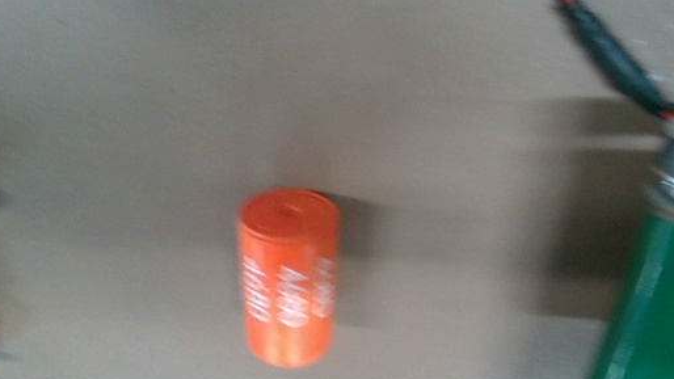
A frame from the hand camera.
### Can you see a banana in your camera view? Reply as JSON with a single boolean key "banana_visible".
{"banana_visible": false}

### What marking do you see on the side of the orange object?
It has white lettering repeated around its side.

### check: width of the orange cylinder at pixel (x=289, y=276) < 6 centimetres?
Yes.

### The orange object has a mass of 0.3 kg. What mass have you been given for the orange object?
The orange object has a mass of 0.3 kg.

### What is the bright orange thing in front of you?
It is a small cylinder.

